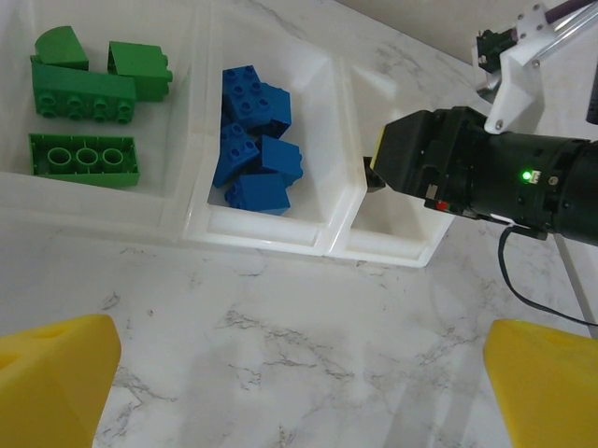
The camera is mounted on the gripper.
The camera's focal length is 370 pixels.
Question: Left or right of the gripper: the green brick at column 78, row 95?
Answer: Left.

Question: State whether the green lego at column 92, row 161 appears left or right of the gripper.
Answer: Left.

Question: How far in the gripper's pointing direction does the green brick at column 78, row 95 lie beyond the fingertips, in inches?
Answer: 7.6 in.

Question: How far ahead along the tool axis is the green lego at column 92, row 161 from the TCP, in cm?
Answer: 17.3 cm.

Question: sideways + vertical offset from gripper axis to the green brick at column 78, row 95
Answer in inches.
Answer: 6.2 in left / 1.0 in up.

